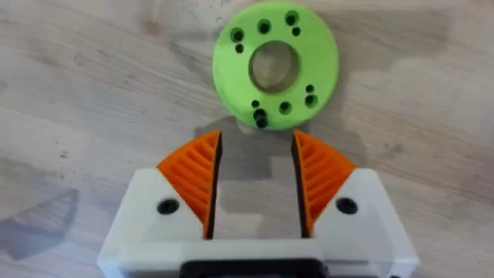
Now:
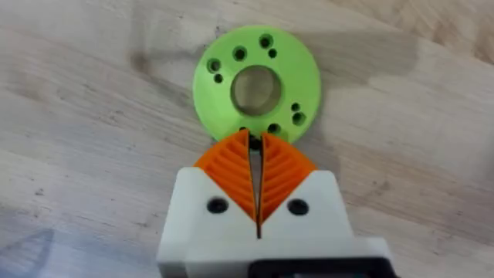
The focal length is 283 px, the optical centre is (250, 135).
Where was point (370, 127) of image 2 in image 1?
[381, 87]
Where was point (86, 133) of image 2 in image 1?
[103, 98]
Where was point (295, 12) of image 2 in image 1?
out of view
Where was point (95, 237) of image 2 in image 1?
[115, 197]
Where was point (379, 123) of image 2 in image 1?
[391, 84]
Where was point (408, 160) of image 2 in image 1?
[422, 121]
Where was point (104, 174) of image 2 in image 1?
[121, 138]
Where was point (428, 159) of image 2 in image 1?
[444, 120]
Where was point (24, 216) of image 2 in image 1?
[52, 177]
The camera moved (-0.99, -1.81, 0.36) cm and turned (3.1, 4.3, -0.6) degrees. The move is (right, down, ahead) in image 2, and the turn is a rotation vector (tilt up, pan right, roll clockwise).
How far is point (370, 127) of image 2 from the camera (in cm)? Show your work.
Same point in image 1: (381, 87)
Lens distortion: small
With the camera's turn undone = (381, 87) rotated by (-3.1, -4.3, 0.6) degrees = (356, 105)
Shift in y = 105 - 127 = -22 px
Pixels from centre = 105 - 135 = -30 px
Depth = (focal length × move down - pixels from centre × move ahead) / shift = (283 × (-1.81) - (-30) × 0.36) / (-22) = (-512.23 - (-10.8)) / (-22) = -501.43 / (-22) = 22.8 cm
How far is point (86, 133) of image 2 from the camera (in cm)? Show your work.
Same point in image 1: (103, 98)
Lens distortion: small
With the camera's turn undone = (103, 98) rotated by (-3.1, -4.3, 0.6) degrees = (76, 111)
Shift in y = 111 - 133 = -22 px
Pixels from centre = 111 - 135 = -24 px
Depth = (focal length × move down - pixels from centre × move ahead) / shift = (283 × (-1.81) - (-24) × 0.36) / (-22) = (-512.23 - (-8.64)) / (-22) = -503.59 / (-22) = 22.9 cm
